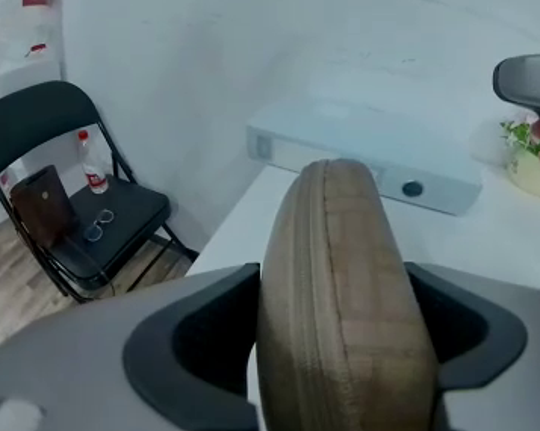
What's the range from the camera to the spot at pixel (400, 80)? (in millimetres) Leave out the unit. 352
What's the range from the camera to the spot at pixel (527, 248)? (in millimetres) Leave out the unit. 214
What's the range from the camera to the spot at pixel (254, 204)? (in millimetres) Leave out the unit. 294
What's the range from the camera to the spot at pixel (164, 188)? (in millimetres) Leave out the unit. 845
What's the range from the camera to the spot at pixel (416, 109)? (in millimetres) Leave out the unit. 374
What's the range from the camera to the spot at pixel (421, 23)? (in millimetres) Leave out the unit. 264
